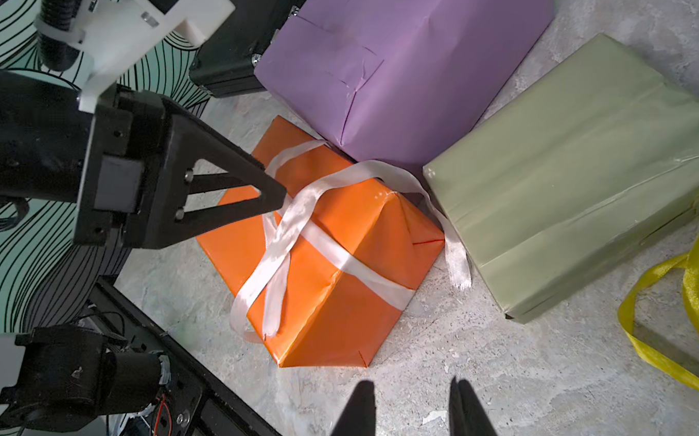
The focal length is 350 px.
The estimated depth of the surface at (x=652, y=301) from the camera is 22cm.
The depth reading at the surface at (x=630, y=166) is 20cm.
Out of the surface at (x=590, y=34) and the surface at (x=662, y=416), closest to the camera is the surface at (x=662, y=416).
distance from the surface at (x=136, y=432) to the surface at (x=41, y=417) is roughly 9cm
